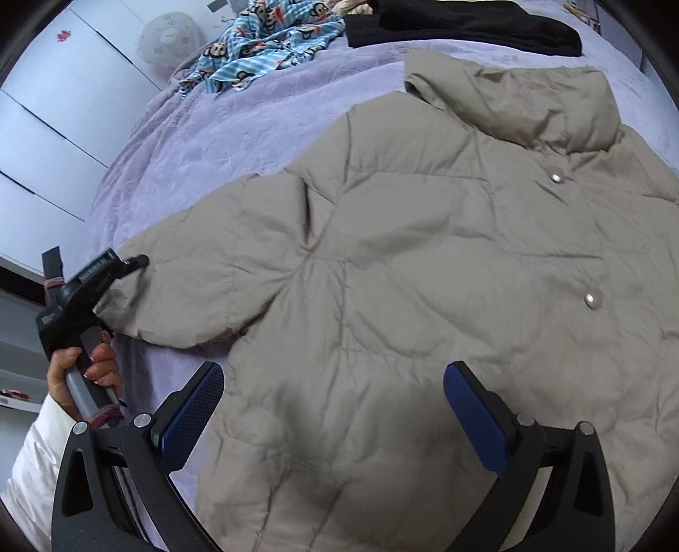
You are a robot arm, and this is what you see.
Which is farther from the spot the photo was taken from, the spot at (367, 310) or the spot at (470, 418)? spot at (367, 310)
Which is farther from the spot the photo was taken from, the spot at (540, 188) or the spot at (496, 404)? spot at (540, 188)
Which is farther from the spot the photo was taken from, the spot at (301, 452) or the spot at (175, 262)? spot at (175, 262)
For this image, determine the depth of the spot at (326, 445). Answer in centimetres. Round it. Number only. 13
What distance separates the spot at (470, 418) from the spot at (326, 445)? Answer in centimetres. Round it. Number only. 9
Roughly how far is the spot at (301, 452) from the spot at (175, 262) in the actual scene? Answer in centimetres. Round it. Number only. 21
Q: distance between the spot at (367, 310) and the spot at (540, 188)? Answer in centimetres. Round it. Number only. 16
